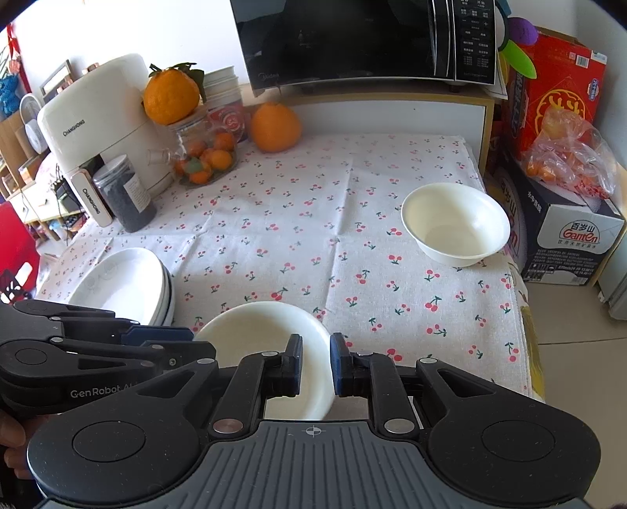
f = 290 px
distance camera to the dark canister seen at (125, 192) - 377 millimeters
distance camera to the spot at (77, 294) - 281 millimeters
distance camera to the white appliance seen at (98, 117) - 333 millimeters
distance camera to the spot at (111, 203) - 380 millimeters
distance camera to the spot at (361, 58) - 391 millimeters
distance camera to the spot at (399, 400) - 66 millimeters
